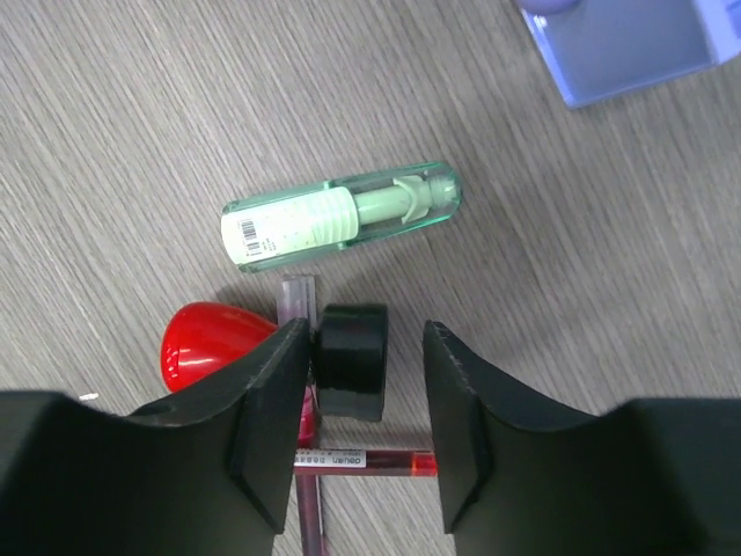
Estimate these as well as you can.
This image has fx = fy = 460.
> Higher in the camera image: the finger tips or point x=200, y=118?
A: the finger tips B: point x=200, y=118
B
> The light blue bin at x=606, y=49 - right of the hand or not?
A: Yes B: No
A
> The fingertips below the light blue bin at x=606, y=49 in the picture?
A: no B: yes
B
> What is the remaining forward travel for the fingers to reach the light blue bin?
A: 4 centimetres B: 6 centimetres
A
